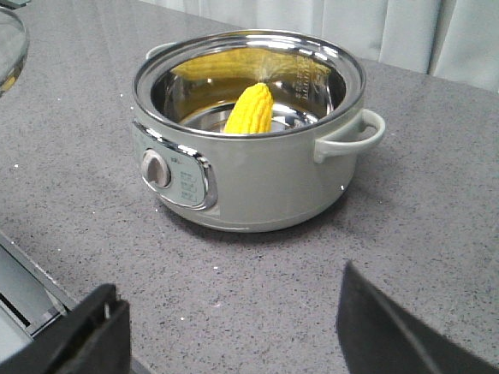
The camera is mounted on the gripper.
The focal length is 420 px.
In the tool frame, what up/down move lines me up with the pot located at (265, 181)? Down by 0.051 metres.
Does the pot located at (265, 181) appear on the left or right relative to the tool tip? Right.
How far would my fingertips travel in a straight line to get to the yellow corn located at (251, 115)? Approximately 0.365 metres.
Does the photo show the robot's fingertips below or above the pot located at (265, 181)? Below.
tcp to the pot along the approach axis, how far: Approximately 0.261 metres.
